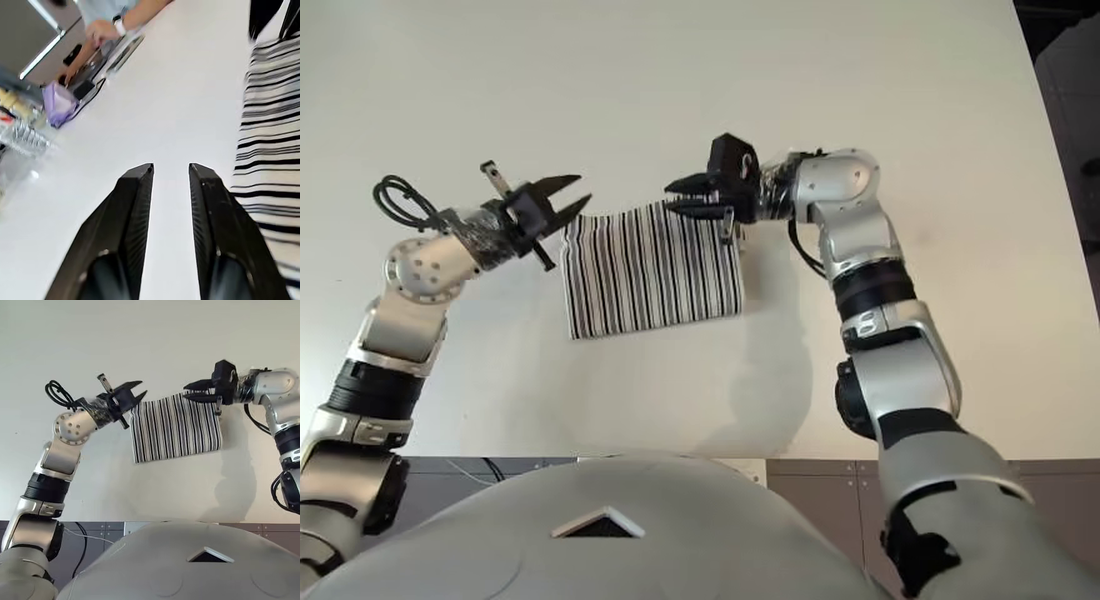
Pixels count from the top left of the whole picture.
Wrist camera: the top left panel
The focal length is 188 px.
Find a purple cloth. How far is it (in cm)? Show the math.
Location: (60, 100)
Edges: (45, 113), (70, 92)
Size in the image = sqrt((70 - 45)^2 + (113 - 92)^2) = 33 px
True size: about 11.2 cm
Distance from the camera = focal length * true size / size in the image = 188 * 11.2 / 33 = 63.8 cm
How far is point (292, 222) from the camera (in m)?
0.124
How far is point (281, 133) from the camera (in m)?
0.167
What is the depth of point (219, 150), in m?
0.199
